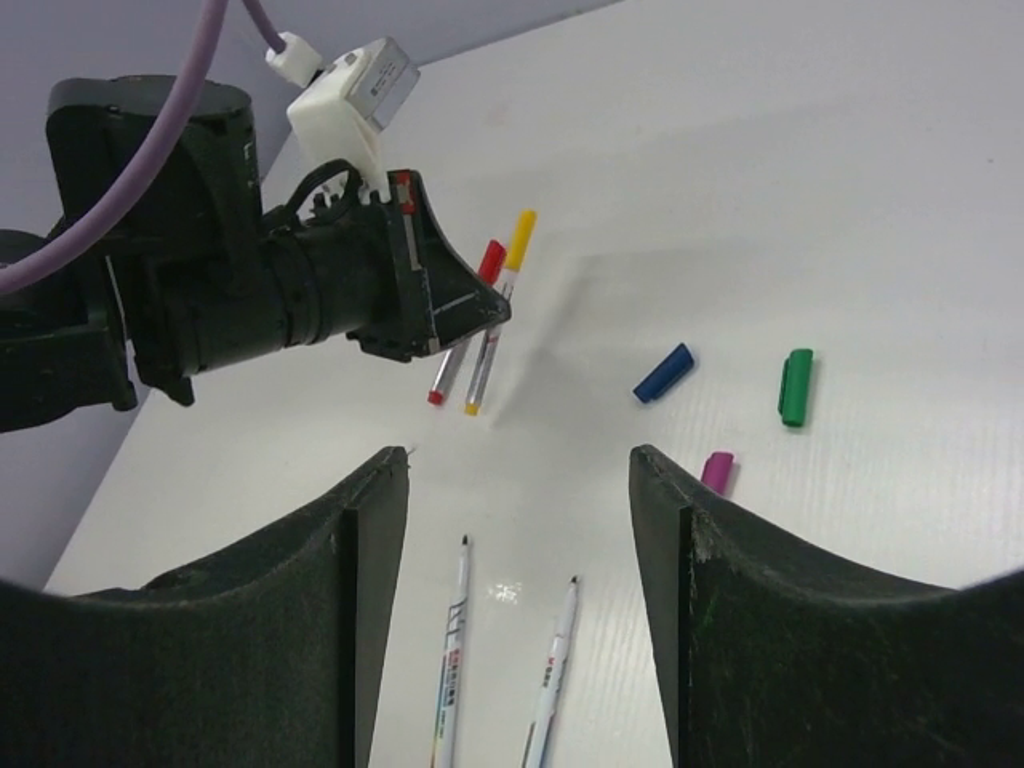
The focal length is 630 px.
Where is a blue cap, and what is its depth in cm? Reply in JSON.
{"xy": [677, 364], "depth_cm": 36.8}
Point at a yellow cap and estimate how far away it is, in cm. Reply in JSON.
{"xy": [509, 260], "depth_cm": 48.0}
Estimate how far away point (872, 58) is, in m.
0.406
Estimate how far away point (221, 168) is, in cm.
23.7
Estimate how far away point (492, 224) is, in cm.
52.9
